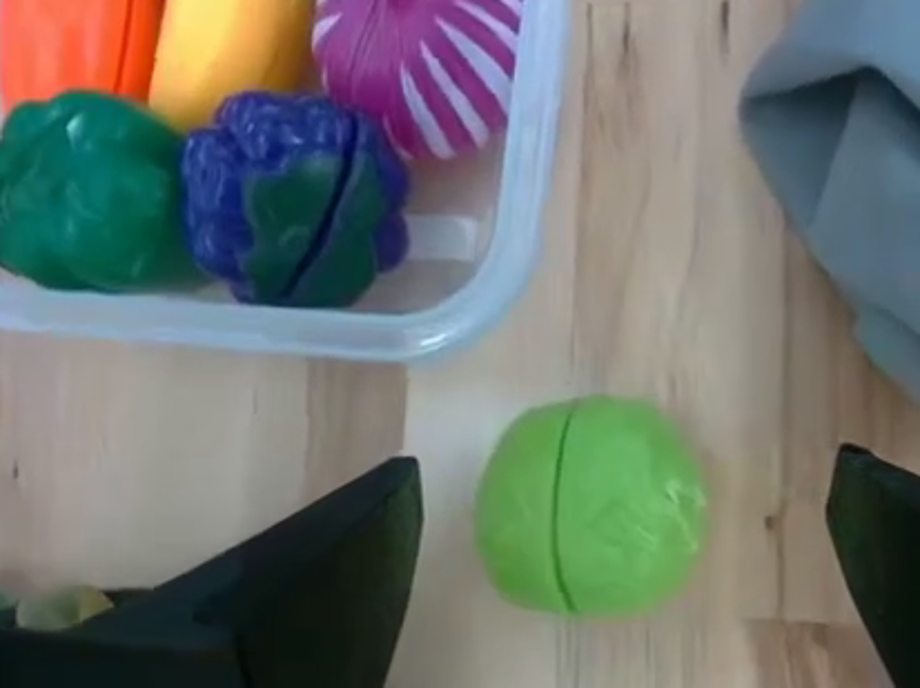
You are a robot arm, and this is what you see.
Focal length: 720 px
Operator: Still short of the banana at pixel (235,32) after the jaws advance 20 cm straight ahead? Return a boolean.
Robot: False
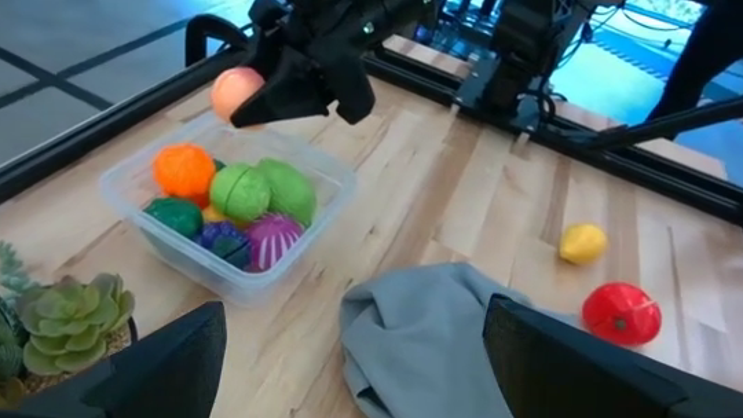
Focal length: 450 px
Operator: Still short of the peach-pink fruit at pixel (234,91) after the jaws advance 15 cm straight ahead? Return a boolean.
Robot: True
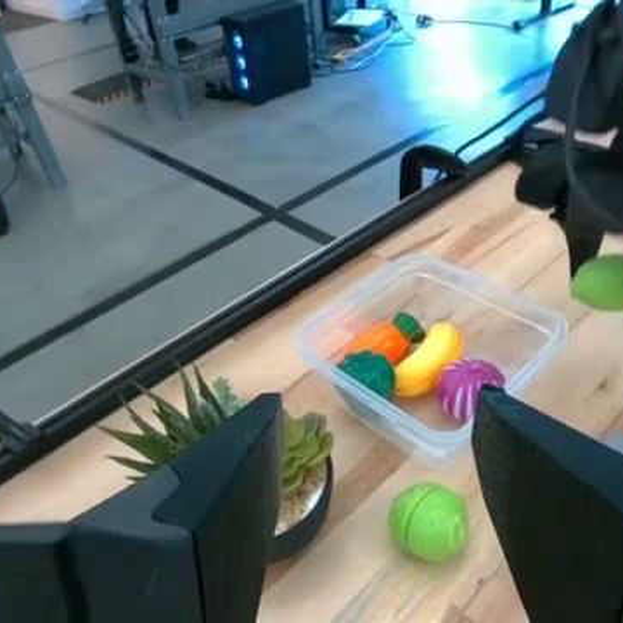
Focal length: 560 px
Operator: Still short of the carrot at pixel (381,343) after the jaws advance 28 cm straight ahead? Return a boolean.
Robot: True
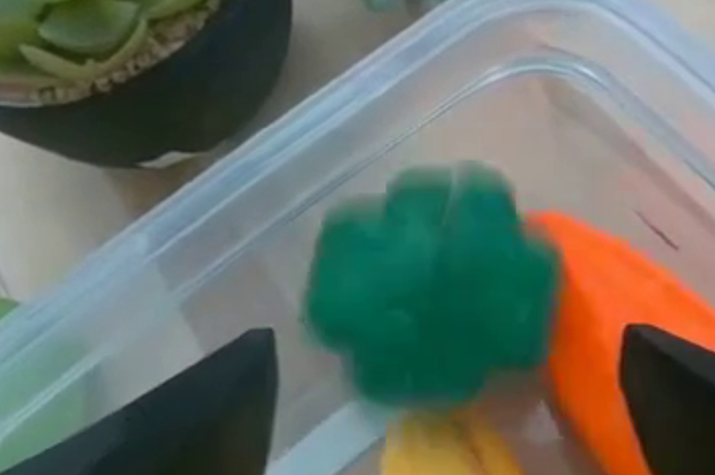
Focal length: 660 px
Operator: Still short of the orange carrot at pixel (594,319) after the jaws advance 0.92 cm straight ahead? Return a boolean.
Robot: True
